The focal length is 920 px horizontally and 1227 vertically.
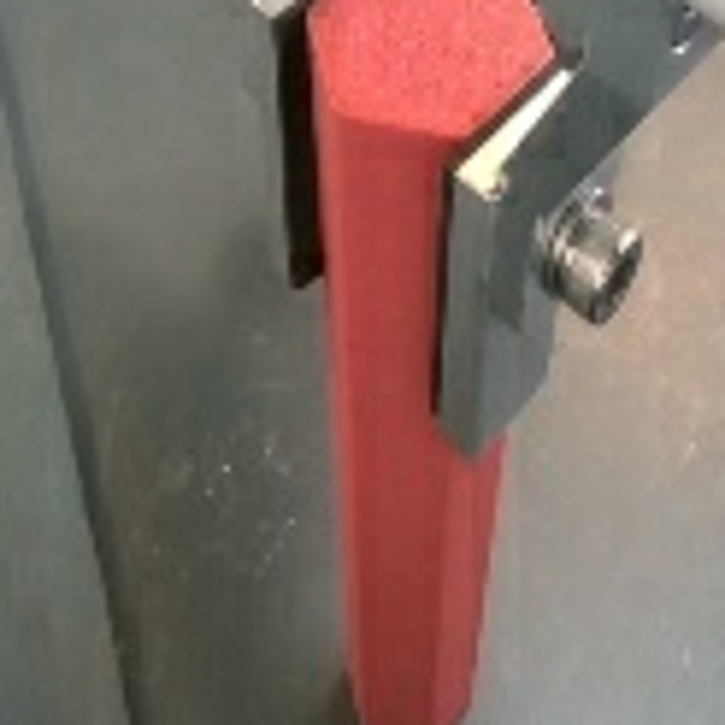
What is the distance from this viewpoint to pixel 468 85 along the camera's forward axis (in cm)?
11.5

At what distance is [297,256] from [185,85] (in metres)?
0.217

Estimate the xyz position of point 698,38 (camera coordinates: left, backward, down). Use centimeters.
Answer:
(-3.6, -10.1, -2.6)

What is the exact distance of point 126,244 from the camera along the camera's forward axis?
1.026 feet

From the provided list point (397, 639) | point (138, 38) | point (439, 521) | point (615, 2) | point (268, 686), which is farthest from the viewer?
point (138, 38)

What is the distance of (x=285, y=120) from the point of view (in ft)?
0.440

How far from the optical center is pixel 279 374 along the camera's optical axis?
0.287m

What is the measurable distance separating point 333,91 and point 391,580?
82 millimetres

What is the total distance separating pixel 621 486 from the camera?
26.9 cm

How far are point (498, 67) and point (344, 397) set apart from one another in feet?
0.158

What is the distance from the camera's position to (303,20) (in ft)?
0.417

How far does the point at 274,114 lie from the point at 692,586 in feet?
0.574

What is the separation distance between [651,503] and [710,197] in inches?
3.99

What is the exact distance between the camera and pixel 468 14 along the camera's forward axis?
0.122 metres

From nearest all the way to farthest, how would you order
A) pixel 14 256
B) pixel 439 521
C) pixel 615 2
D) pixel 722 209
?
pixel 615 2 < pixel 439 521 < pixel 14 256 < pixel 722 209

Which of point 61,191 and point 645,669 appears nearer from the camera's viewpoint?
point 645,669

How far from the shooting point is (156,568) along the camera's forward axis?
0.838 ft

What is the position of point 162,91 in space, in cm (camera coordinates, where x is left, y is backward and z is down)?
(7.4, -34.8, -7.4)

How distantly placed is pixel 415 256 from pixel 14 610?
0.140 m

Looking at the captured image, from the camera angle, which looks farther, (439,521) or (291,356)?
(291,356)

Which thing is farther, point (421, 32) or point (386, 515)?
point (386, 515)

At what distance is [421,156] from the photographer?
11.4cm

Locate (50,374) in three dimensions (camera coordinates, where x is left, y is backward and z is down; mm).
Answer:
(91, -270, 3)
